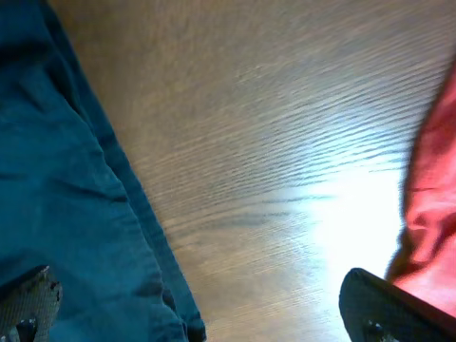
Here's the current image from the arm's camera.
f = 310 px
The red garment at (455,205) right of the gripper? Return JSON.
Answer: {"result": true}
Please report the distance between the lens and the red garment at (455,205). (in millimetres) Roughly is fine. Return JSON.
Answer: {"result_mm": 198}
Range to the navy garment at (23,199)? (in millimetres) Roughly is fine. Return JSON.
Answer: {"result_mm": 204}
